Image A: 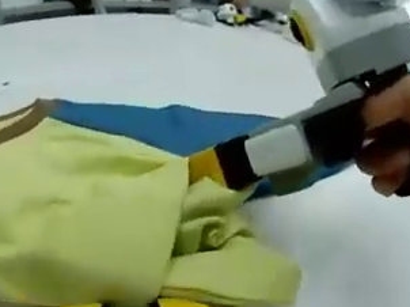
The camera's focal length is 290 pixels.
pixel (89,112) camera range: 0.268 m
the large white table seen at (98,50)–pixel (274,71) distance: 0.357 m
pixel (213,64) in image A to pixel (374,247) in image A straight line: 0.412 m
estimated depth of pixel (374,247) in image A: 0.202 m
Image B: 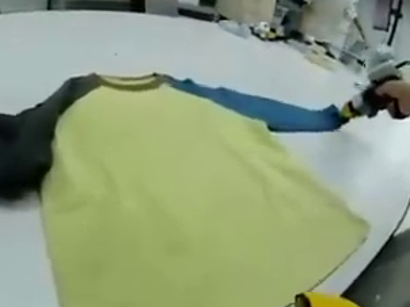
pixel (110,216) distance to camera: 0.238 m
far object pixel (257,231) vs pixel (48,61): pixel (48,61)
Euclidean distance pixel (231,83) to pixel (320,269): 0.457 m
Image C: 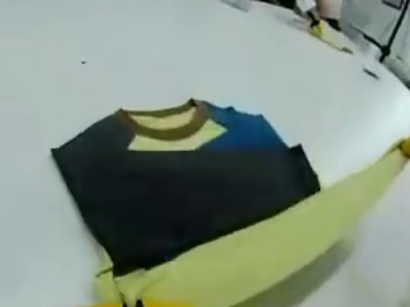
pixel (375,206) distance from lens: 0.450 m
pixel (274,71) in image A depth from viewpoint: 0.584 m
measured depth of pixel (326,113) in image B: 0.645 m
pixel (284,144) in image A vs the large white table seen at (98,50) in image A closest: pixel (284,144) in image A
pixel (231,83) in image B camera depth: 0.631 m
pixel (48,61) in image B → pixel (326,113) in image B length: 0.621 m
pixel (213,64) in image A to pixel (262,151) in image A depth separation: 0.367 m
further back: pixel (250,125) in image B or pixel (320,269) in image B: pixel (250,125) in image B
